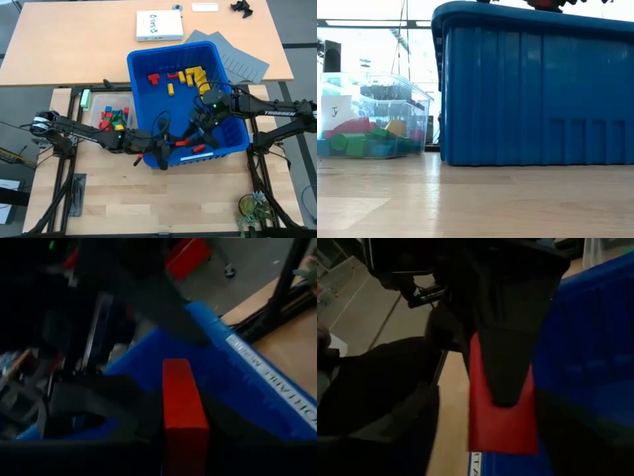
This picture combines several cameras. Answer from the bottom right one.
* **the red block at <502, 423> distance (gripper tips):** 1.9 cm
